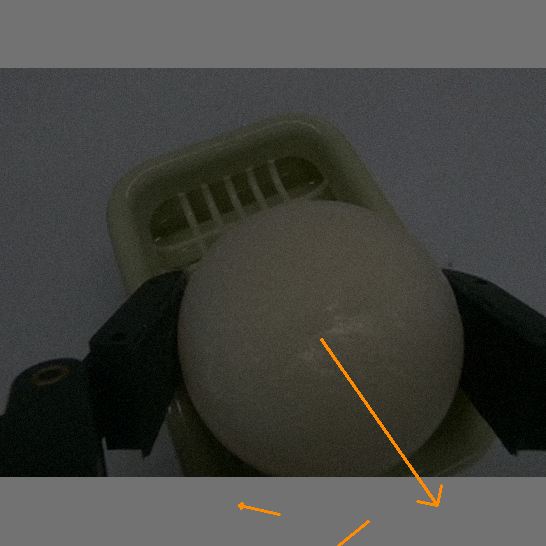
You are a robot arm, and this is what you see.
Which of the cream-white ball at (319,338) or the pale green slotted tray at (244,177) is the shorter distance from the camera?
cream-white ball
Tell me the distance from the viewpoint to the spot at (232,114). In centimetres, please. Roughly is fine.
17
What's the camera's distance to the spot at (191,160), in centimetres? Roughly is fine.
13
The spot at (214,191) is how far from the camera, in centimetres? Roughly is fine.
14
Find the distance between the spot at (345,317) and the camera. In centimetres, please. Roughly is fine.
7
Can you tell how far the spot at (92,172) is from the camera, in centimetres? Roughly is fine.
16
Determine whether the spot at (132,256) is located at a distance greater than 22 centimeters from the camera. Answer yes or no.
no
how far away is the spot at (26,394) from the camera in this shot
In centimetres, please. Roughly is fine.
6
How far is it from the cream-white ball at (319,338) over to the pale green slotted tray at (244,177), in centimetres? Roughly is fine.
8
